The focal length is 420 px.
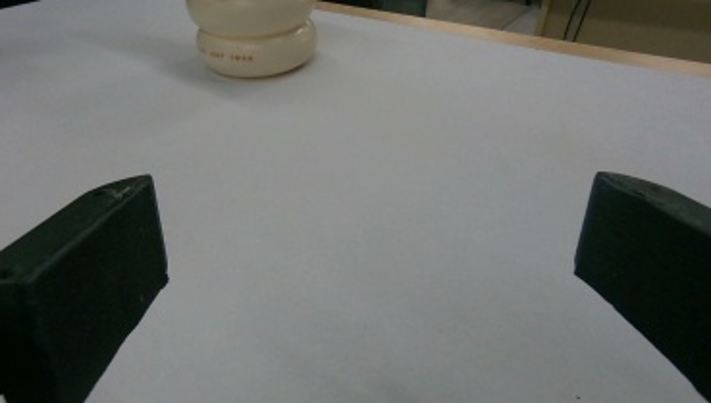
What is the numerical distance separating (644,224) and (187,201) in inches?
7.85

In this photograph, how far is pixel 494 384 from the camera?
0.143 m

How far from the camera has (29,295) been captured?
0.051 metres

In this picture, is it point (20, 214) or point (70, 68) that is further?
point (70, 68)

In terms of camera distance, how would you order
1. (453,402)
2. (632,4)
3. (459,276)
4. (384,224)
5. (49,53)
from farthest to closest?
(632,4), (49,53), (384,224), (459,276), (453,402)

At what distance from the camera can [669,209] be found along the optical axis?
0.074 metres

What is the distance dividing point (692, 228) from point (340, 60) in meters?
0.333

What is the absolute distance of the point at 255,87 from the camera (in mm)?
325

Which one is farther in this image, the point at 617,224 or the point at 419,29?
the point at 419,29

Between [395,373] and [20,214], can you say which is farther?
[20,214]

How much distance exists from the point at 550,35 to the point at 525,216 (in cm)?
147.7

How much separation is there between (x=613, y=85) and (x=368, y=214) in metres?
0.238

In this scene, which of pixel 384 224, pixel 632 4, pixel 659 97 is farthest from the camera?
pixel 632 4

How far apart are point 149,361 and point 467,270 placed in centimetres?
13.0

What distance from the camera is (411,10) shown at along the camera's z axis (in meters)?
2.126

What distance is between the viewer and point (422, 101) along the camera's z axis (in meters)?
0.305

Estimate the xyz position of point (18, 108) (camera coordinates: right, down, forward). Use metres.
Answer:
(-0.253, -0.069, 0.302)

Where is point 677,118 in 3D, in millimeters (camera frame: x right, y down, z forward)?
(211, -54, 280)

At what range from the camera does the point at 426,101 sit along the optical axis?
305 mm

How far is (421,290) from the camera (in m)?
0.173

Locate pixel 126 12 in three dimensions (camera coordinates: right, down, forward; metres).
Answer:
(-0.281, -0.231, 0.496)

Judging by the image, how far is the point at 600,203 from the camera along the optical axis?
8.6 centimetres

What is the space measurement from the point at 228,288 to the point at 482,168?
151mm
